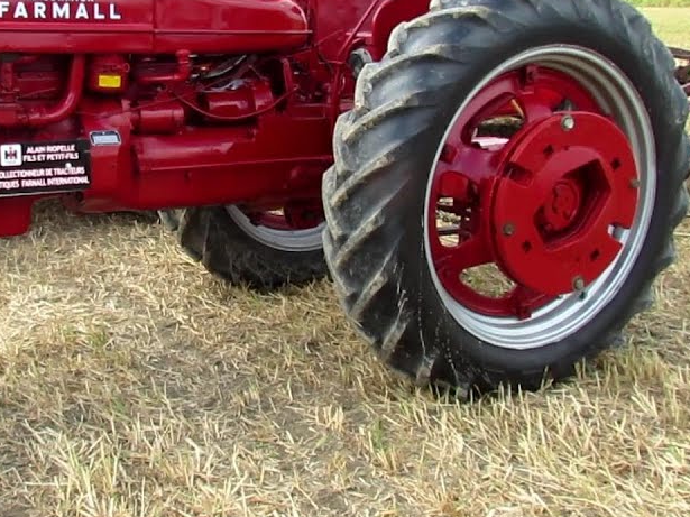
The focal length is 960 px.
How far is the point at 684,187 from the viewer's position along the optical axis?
11.0 feet

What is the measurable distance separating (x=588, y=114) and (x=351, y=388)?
1133 mm

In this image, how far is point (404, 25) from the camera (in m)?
2.84

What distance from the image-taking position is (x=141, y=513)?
237cm

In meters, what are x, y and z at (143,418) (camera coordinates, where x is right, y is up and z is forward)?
(-0.62, -0.49, 2.90)

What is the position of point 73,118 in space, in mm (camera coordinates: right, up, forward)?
(-841, 436, 2881)

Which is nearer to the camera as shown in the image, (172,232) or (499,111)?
(499,111)

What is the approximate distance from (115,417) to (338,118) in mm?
1173

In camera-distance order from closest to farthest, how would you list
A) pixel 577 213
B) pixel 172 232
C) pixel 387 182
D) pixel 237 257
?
pixel 387 182
pixel 577 213
pixel 237 257
pixel 172 232

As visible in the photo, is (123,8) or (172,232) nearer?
(123,8)

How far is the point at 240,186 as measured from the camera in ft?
10.7

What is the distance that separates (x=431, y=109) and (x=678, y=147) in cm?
102

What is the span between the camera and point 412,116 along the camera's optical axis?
105 inches

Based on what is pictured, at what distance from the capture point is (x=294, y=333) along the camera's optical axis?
3610 millimetres

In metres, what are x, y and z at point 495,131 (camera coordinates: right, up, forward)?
(0.58, 0.50, 3.85)

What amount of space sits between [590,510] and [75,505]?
1290mm

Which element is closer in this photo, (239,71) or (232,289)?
(239,71)

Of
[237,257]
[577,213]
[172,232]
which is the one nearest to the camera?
[577,213]

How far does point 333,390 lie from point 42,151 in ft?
3.95

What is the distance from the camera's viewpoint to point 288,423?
293cm

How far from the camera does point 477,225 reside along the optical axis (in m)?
3.11

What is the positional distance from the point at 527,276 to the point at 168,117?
1237 millimetres

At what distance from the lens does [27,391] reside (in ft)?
9.90
